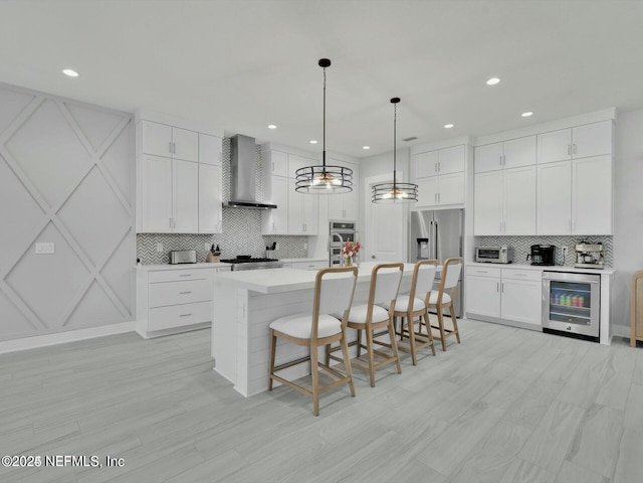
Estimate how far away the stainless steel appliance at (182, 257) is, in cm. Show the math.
Edges: (168, 257), (196, 256)
True span ≈ 40.0 cm
Span in the image = √((196 − 168)² + (257 − 256)²) = 28 px
Focal length ≈ 330 px
Distance from the camera = focal length × true span ÷ span in the image = 330 × 40.0 ÷ 28 = 471.4 cm
